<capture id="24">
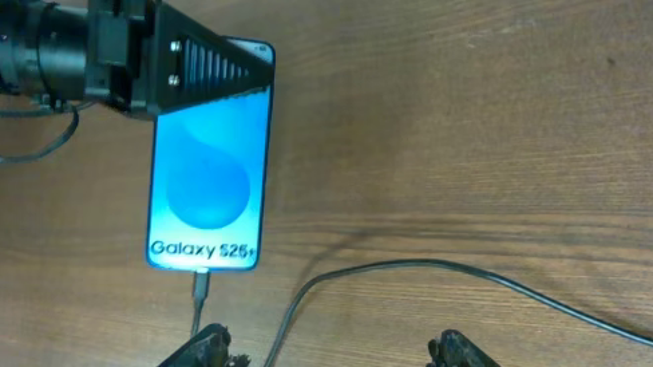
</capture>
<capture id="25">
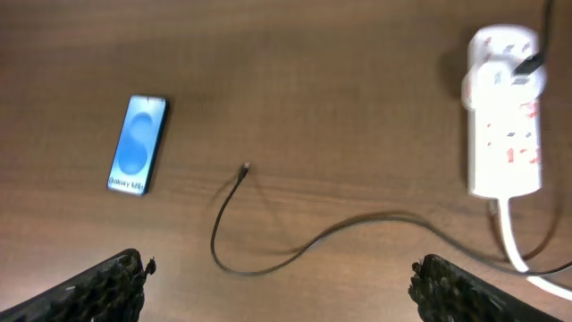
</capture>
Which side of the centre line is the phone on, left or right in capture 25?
left
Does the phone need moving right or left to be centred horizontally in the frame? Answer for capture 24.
right
